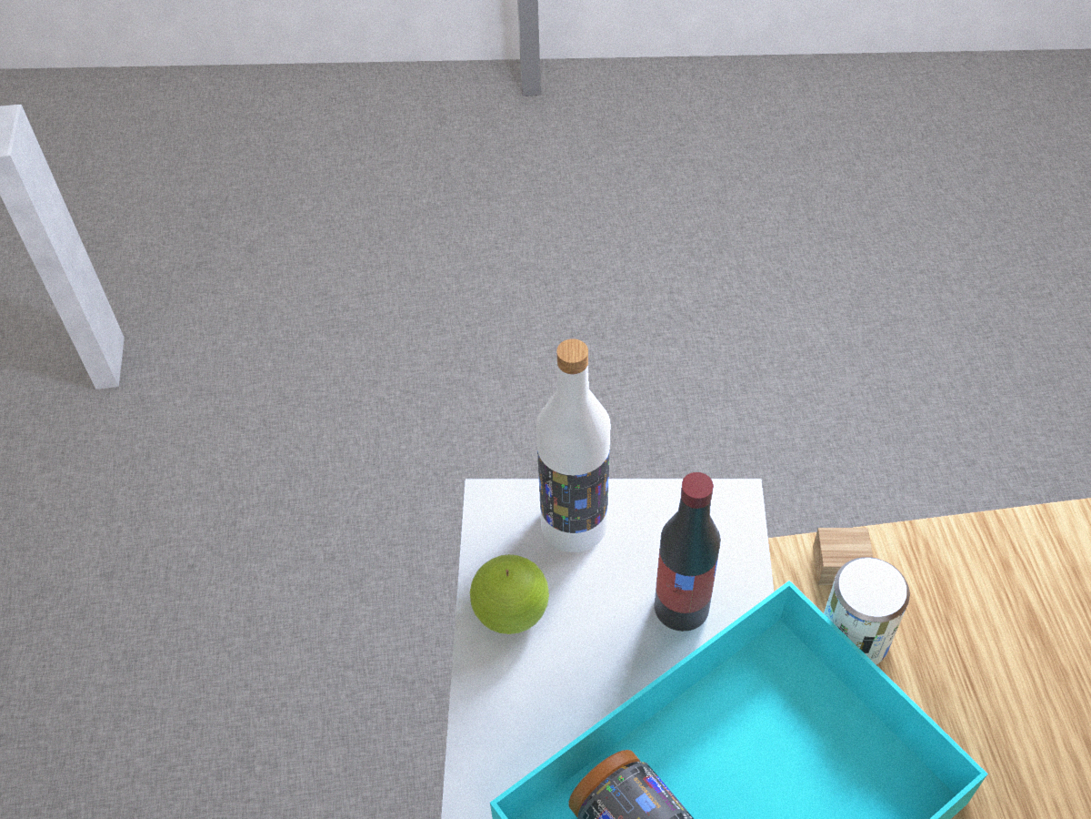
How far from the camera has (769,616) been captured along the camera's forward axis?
50.30 inches

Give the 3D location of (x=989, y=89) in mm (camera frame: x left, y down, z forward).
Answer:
(-1183, -851, 3245)

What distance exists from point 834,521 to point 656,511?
1111 mm

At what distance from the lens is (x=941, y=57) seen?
333.6cm

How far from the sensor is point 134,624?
2309 mm

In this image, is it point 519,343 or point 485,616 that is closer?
point 485,616

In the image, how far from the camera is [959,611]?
1314 millimetres

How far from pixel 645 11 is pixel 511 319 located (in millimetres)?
1045

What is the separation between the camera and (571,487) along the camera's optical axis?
127.0 centimetres

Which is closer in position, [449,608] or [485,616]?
[485,616]

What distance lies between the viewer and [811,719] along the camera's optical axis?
4.061ft

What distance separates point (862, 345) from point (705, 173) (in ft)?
2.146

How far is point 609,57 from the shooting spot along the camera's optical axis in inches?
132.71

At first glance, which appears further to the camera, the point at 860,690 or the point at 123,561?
the point at 123,561

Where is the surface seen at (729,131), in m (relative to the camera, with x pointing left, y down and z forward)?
(-0.478, -0.721, 3.164)

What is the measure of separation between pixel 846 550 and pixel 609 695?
302 mm

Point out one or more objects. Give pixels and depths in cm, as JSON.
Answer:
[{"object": "block", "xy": [838, 550], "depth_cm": 131.9}, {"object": "bottle", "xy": [573, 457], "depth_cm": 122.8}]

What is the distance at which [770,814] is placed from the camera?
3.866 feet
